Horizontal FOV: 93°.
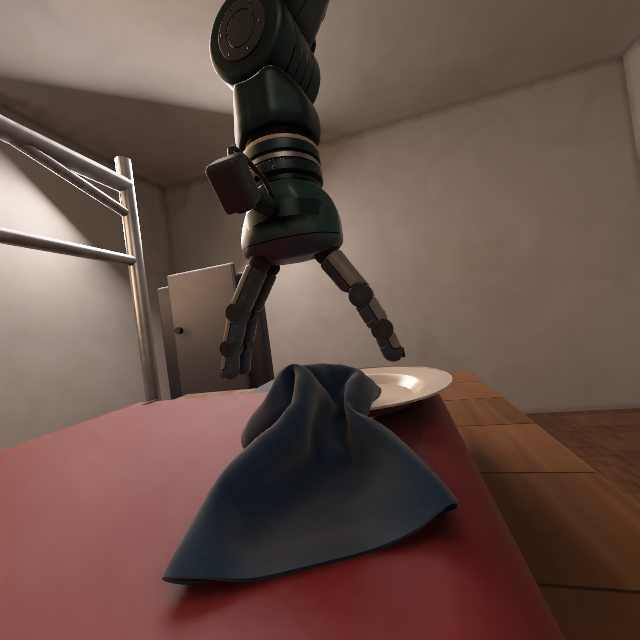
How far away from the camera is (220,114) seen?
7.370 ft

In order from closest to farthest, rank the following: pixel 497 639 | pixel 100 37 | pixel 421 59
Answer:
1. pixel 497 639
2. pixel 100 37
3. pixel 421 59

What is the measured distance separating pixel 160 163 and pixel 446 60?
7.999 feet

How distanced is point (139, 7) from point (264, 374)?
1.889 metres

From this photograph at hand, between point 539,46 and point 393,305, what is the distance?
1997 mm

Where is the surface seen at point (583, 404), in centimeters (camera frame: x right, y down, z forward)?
(202.7, 65.0, 232.1)

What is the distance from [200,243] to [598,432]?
11.798 ft

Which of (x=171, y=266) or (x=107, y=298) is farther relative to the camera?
(x=171, y=266)

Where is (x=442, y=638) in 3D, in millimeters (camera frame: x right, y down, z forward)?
(31, 81, 77)

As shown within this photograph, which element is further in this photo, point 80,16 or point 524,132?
point 524,132

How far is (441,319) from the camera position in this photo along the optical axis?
8.406 ft

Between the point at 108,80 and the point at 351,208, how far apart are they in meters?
1.865

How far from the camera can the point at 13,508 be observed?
7.02 inches

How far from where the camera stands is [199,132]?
7.909 ft

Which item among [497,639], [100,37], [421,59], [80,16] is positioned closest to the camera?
[497,639]

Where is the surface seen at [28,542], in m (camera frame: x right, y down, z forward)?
(-0.138, 0.105, 0.143)

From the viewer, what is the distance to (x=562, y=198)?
232.4 centimetres

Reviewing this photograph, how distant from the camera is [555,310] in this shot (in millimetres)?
2353

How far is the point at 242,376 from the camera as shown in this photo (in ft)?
4.898

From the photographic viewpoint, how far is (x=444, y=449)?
18.7cm

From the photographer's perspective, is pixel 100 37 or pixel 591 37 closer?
pixel 100 37

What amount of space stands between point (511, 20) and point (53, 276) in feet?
10.995

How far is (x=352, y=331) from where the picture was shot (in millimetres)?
2754
